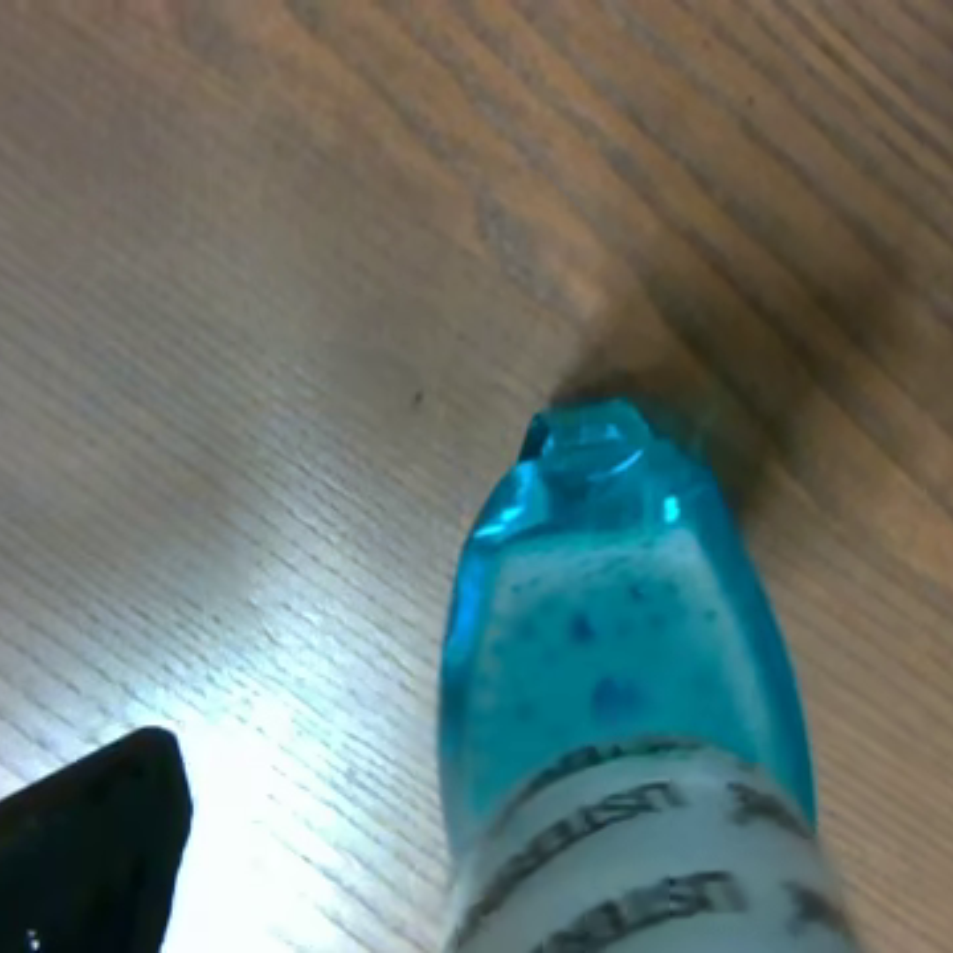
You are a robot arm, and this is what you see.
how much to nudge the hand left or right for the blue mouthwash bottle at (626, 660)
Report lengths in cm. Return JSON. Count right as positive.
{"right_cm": 0.6}
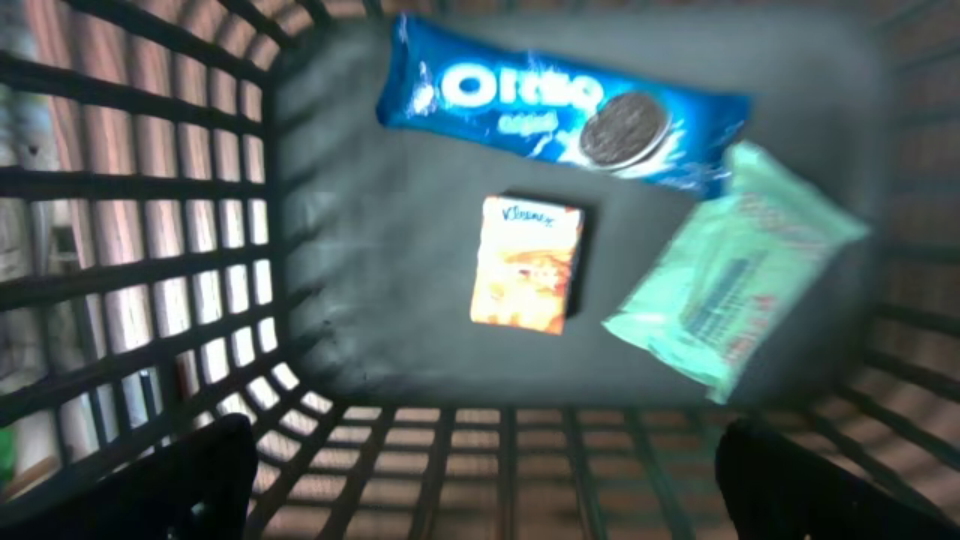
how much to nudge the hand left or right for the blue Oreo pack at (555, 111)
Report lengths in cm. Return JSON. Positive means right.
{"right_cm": 3.9}
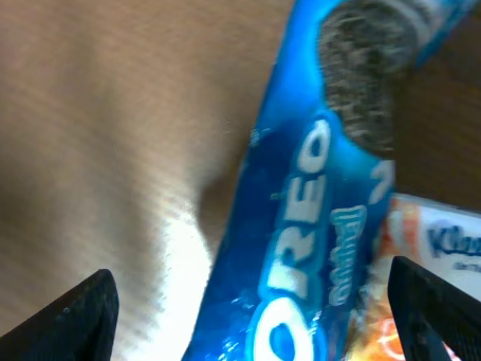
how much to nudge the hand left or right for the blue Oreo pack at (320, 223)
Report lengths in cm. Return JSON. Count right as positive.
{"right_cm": 2.3}
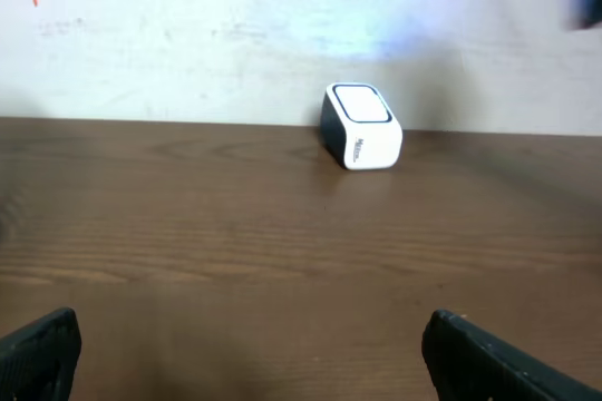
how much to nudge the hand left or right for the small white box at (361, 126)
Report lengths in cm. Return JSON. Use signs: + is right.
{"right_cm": 15.1}
